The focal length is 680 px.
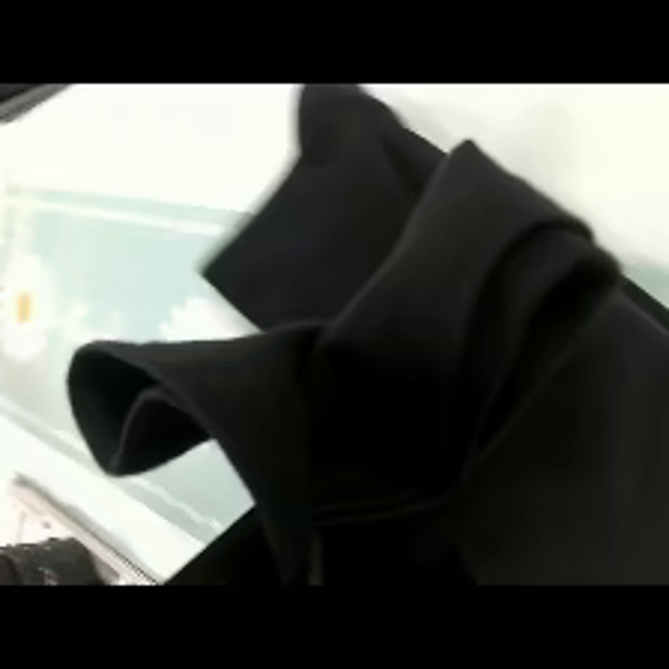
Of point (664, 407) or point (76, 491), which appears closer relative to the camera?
point (664, 407)

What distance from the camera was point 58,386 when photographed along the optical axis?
75.0 cm

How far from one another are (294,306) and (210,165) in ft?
0.601

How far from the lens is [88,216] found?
28.19 inches

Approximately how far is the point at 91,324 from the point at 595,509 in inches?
20.79

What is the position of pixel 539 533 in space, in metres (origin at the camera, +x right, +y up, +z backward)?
(0.123, -0.080, -0.338)

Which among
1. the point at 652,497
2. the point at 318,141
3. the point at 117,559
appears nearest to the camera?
the point at 652,497

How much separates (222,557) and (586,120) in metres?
0.336

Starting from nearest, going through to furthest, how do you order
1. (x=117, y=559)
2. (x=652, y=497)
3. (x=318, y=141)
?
(x=652, y=497) → (x=318, y=141) → (x=117, y=559)

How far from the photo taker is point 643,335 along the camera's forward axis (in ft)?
1.116

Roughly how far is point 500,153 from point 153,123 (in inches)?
14.28

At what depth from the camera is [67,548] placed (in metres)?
0.694

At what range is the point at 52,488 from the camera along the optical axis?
753 mm

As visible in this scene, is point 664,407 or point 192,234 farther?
point 192,234

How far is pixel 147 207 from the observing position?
64.7 centimetres

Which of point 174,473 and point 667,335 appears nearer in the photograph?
point 667,335

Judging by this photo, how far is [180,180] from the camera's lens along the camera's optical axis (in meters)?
0.614

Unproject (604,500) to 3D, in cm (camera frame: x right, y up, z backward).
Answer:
(15.5, -6.3, -33.8)

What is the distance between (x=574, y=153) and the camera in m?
0.379

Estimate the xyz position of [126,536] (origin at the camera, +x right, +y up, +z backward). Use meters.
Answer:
(-0.158, -0.159, -0.661)

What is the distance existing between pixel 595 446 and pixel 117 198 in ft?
1.684

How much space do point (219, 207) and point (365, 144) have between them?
0.167 m

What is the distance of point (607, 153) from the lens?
14.46 inches
